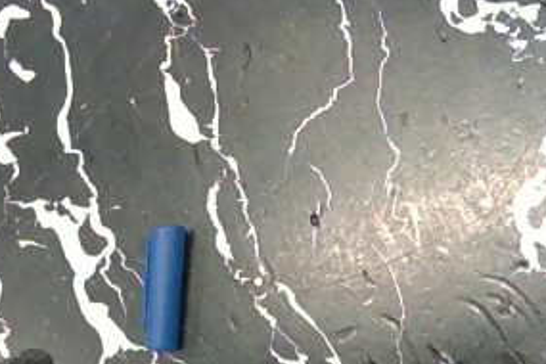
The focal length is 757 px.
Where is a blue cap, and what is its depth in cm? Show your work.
Position in the image: (167, 290)
Edges: (160, 353), (170, 227)
Span in pixels = √((170 - 160)² + (353 - 227)²) = 126 px
Actual span ≈ 4.2 cm
Depth = focal length × actual span / span in pixels = 757 × 4.2 / 126 = 25.2 cm
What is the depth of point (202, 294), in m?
0.258
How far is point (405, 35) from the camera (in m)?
0.247
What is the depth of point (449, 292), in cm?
24.2
